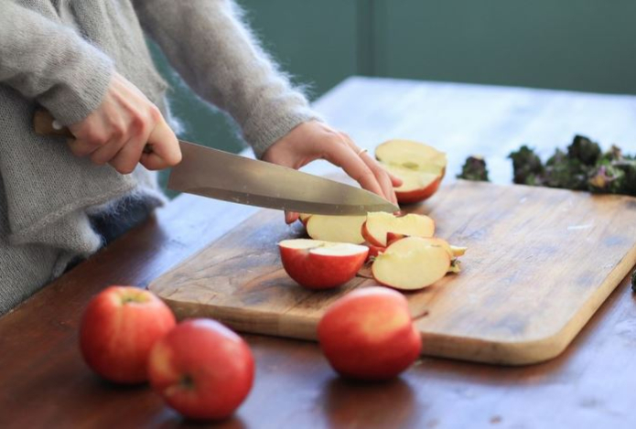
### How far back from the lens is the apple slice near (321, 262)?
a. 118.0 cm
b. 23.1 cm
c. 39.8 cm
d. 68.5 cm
a. 118.0 cm

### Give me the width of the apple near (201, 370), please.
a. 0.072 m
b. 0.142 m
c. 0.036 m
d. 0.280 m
a. 0.072 m

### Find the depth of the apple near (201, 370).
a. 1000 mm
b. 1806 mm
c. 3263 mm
a. 1000 mm

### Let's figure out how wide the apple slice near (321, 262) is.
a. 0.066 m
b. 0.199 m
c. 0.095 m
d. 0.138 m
a. 0.066 m

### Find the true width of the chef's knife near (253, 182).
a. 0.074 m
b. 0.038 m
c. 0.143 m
b. 0.038 m

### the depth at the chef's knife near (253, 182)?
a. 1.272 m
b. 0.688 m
a. 1.272 m

